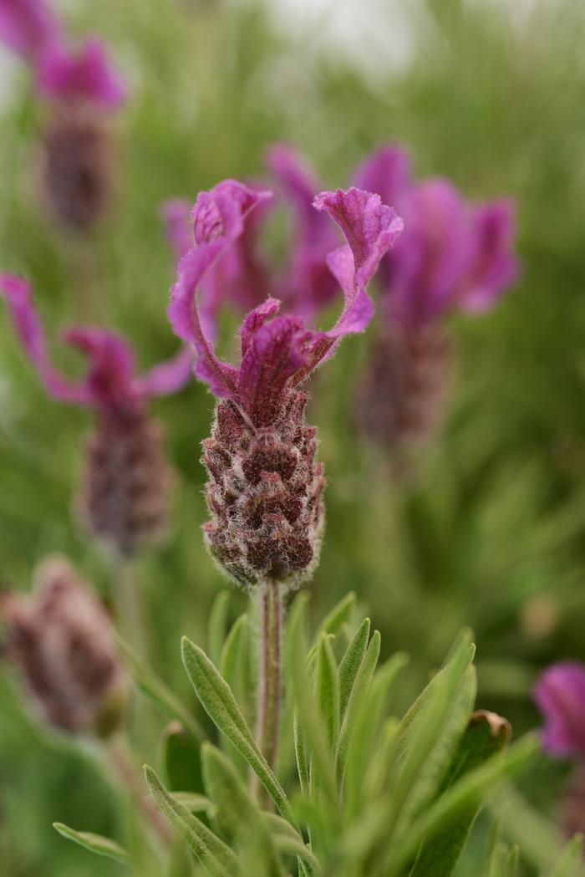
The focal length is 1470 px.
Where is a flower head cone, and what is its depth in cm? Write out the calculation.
Pixel: (267, 388)
Edge pixels: (250, 584), (320, 195)
Apparent size = √((320 - 250)² + (584 - 195)²) = 395 px
True size ≈ 4.1 cm
Distance from the camera = focal length × true size / apparent size = 1470 × 4.1 / 395 = 15.3 cm
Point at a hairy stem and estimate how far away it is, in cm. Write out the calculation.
Pixel: (268, 670)
Edge pixels: (268, 763), (270, 580)
Apparent size = √((270 - 268)² + (763 - 580)²) = 183 px
True size ≈ 1.9 cm
Distance from the camera = focal length × true size / apparent size = 1470 × 1.9 / 183 = 15.3 cm
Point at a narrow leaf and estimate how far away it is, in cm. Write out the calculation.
Pixel: (231, 718)
Edge pixels: (183, 638), (292, 820)
Apparent size = √((292 - 183)² + (820 - 638)²) = 212 px
True size ≈ 2.1 cm
Distance from the camera = focal length × true size / apparent size = 1470 × 2.1 / 212 = 14.6 cm
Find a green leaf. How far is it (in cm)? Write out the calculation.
Pixel: (307, 699)
Edge pixels: (297, 597), (332, 801)
Apparent size = √((332 - 297)² + (801 - 597)²) = 207 px
True size ≈ 1.8 cm
Distance from the camera = focal length × true size / apparent size = 1470 × 1.8 / 207 = 12.8 cm
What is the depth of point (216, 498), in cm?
15.5
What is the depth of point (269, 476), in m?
0.150
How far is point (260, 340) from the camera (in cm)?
14.8
